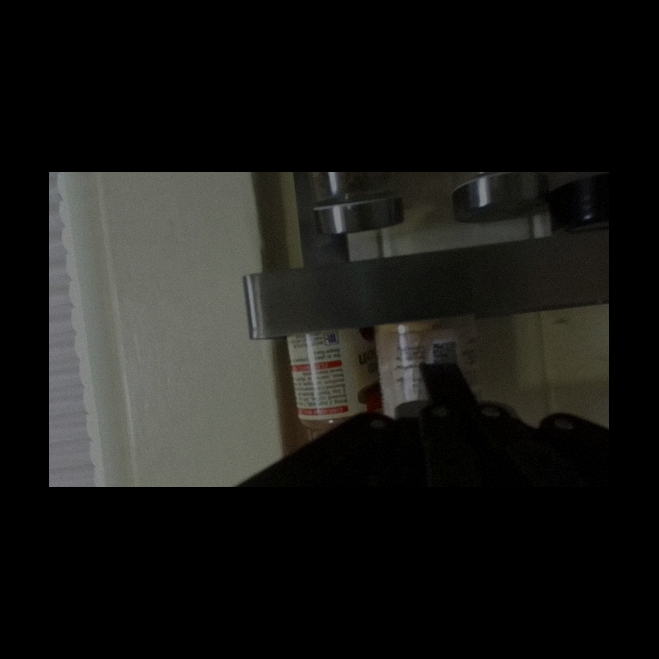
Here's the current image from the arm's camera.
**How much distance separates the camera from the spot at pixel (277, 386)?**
I'd estimate 23.1 centimeters.

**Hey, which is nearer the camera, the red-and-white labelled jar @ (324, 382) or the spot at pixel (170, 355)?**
Should be the red-and-white labelled jar @ (324, 382).

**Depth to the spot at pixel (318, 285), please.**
Close to 16.4 centimeters.

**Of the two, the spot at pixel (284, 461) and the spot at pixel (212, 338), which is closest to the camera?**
The spot at pixel (284, 461), it seems.

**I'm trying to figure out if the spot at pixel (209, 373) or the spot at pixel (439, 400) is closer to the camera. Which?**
The spot at pixel (439, 400) is closest.

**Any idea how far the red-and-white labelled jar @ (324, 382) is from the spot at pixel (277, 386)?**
They're about 4.0 centimeters apart.

